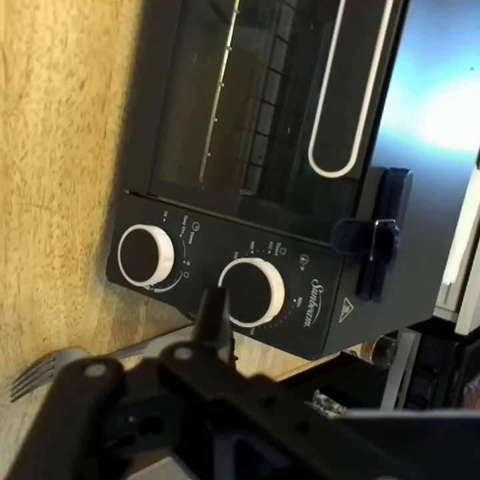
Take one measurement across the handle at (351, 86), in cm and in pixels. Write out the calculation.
Real size ≈ 2.5 cm
Endpoints: (322, 80), (373, 92)
Size in the image = √((373 − 322)² + (92 − 80)²) = 52 px
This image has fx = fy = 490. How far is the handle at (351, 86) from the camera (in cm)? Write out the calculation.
Distance from the camera = focal length × real size / size in the image = 490 × 2.5 / 52 = 23.6 cm
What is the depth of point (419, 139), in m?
0.321
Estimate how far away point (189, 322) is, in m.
0.503
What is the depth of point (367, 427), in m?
0.092
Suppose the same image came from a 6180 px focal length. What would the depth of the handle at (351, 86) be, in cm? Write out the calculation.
Distance from the camera = focal length × real size / size in the image = 6180 × 2.5 / 52 = 297.1 cm
